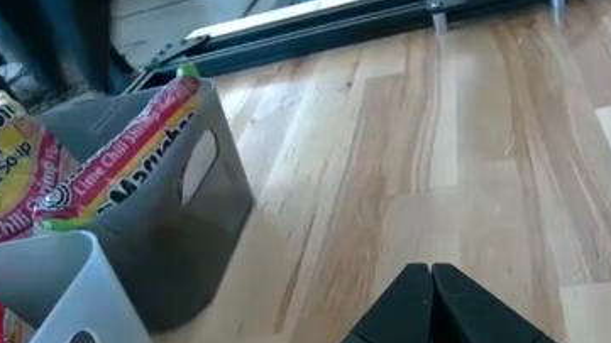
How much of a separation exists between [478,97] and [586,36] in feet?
0.36

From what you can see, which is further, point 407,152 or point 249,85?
point 249,85

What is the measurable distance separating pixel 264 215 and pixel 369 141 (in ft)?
0.30

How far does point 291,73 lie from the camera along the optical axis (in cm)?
55.0

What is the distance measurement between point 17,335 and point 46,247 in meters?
0.04

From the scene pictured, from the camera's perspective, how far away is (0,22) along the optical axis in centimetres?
26.0

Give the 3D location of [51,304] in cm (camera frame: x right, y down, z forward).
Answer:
(-11.5, 6.2, 26.6)

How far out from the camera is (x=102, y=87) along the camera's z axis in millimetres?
268

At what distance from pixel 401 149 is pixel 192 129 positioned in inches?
5.44

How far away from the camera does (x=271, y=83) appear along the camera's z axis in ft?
1.79

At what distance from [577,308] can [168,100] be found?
229 millimetres

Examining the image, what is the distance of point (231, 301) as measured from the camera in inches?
11.95

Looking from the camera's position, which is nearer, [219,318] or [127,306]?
[127,306]

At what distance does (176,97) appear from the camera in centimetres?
31.2

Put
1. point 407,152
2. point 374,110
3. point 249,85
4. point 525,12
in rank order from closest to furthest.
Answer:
point 407,152, point 374,110, point 525,12, point 249,85

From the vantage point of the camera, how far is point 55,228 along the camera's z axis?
255 mm

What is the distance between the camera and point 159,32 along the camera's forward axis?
4.21 m

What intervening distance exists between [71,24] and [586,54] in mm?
334

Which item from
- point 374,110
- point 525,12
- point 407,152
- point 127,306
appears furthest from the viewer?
point 525,12

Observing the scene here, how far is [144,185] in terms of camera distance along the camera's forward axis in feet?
0.90

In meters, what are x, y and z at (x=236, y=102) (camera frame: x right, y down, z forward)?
(-0.063, -0.065, 0.534)

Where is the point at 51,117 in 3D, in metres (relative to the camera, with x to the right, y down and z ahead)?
(-0.167, -0.035, 0.394)

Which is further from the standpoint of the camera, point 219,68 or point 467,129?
point 219,68
